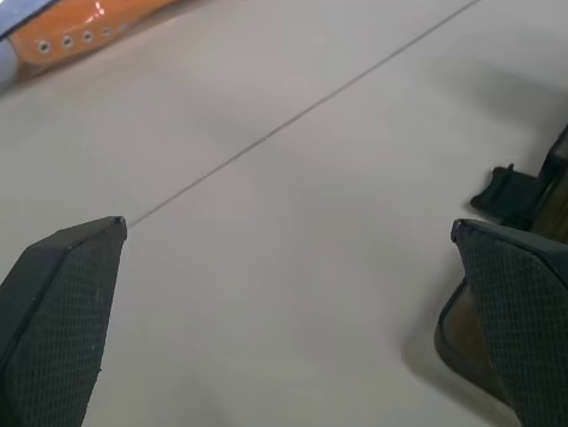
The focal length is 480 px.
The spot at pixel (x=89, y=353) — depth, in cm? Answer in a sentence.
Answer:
It's about 7.6 centimetres away.
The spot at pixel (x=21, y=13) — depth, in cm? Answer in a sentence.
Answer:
It's about 30.6 centimetres away.
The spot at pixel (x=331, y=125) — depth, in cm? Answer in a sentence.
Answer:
It's about 28.4 centimetres away.
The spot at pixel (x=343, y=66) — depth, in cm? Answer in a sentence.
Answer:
It's about 32.4 centimetres away.
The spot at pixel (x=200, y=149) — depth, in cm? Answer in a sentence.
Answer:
It's about 28.0 centimetres away.
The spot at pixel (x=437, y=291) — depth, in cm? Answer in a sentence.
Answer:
It's about 20.7 centimetres away.
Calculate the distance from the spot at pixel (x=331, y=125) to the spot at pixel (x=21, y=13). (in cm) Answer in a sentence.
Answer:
That's roughly 22.4 centimetres.
